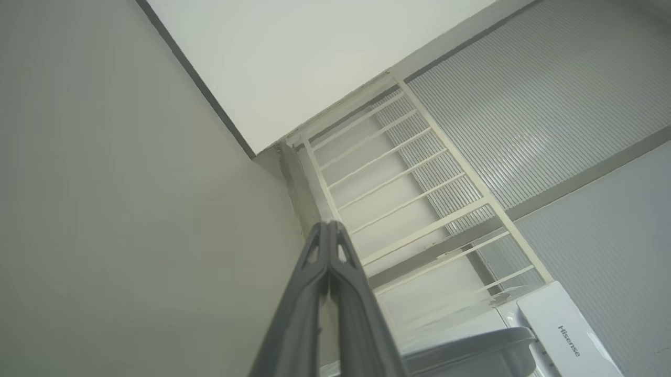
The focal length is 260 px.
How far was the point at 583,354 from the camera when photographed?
0.368 m

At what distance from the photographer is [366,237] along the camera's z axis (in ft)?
4.174

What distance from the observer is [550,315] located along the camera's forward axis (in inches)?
16.07

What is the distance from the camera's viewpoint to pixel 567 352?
1.236 feet

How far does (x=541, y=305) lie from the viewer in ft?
1.375

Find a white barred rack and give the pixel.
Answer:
(395, 175)

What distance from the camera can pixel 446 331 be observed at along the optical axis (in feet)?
1.548

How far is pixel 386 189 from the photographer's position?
1.306 m

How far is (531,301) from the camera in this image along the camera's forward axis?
0.427m
